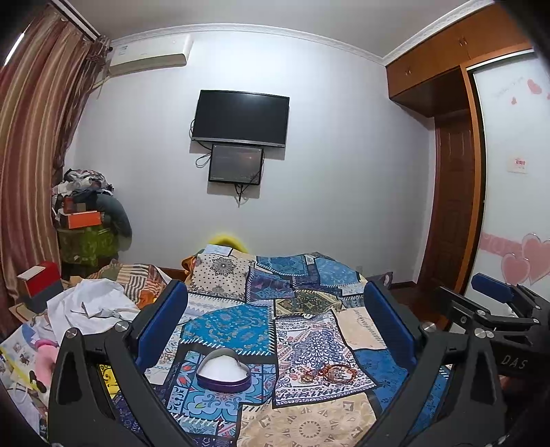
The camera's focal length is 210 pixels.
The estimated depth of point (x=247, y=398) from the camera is 0.27 meters.
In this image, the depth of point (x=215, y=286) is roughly 0.75 meters.
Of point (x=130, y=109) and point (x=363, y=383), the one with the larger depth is point (x=130, y=109).
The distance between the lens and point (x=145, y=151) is 1.46 meters.
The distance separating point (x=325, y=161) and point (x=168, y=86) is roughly 1.54 meters.
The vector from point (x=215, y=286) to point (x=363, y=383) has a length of 0.62 meters.
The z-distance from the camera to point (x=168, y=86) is 1.39 meters.
